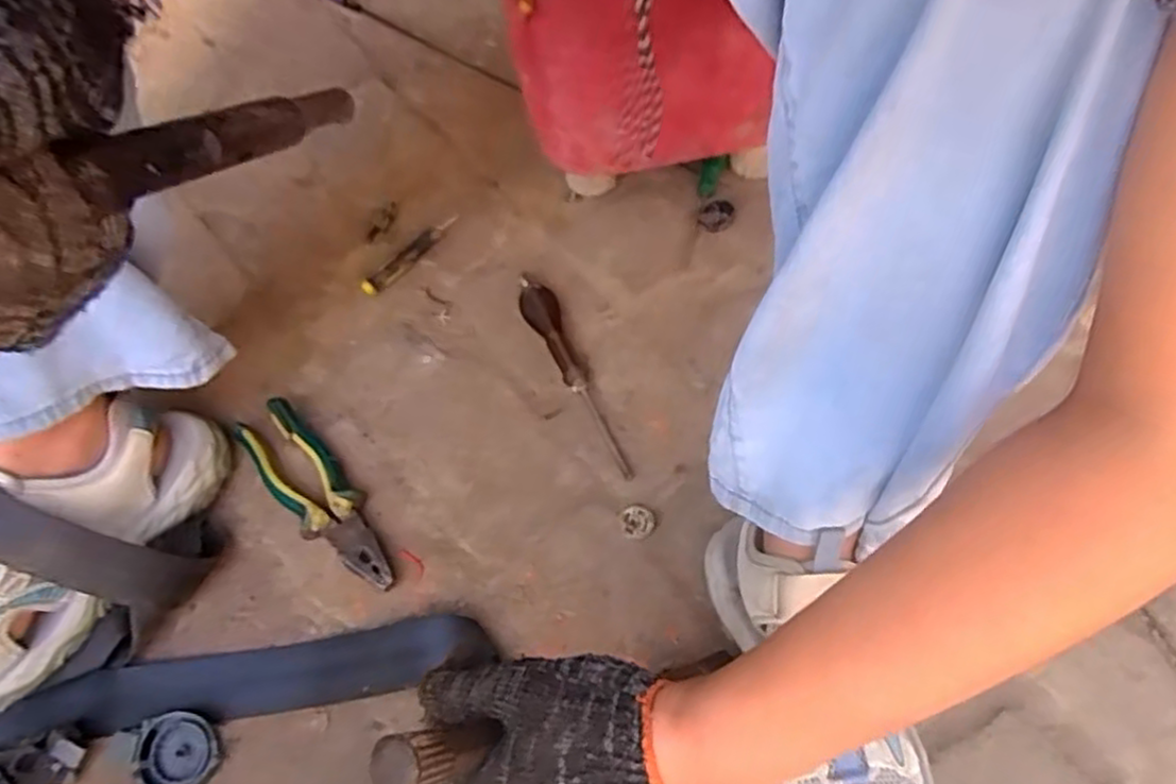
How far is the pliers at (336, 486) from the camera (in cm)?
58.7
